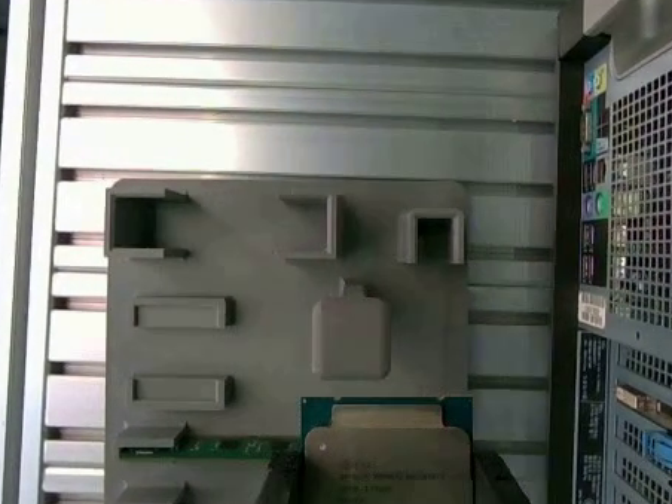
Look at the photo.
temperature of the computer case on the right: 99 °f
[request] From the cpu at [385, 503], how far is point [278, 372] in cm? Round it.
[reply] It comes to 22 cm.
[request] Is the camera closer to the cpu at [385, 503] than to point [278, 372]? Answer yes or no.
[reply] yes
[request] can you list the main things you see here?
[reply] grey tray, processor chip, green circuit board, computer case
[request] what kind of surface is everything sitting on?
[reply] a ridged silver metal surface
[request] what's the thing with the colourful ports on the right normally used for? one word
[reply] computing
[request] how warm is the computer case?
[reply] 99 °f
